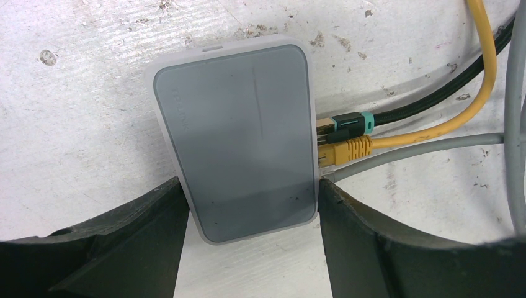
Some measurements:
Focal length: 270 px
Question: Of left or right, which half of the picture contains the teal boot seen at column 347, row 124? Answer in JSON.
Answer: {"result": "right"}

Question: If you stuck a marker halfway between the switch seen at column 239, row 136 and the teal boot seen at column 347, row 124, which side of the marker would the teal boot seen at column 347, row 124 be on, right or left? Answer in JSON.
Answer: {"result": "right"}

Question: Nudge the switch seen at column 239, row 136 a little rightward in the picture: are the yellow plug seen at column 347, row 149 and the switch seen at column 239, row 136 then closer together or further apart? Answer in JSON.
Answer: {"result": "closer together"}

